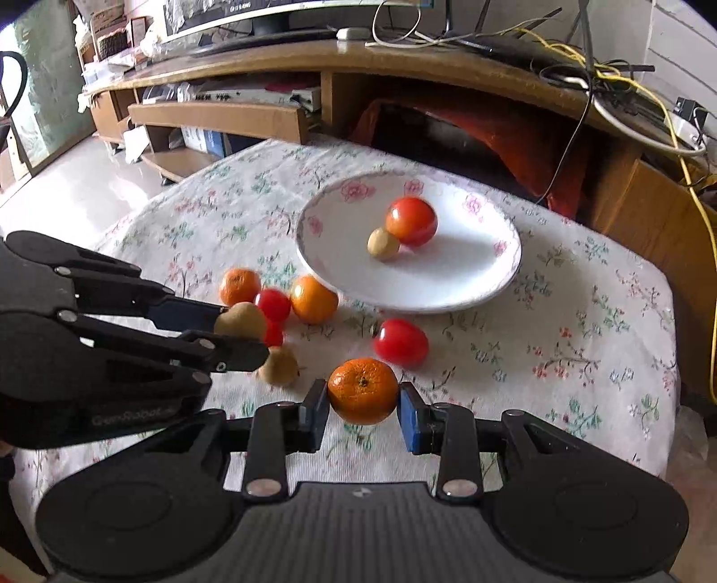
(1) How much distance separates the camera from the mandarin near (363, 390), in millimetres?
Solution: about 129 mm
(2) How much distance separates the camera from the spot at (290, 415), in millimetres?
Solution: about 97 mm
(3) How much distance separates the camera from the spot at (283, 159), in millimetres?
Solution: about 397 mm
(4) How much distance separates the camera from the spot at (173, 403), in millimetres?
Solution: about 86 mm
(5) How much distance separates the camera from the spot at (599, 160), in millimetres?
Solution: about 395 mm
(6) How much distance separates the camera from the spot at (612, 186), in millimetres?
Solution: about 322 mm
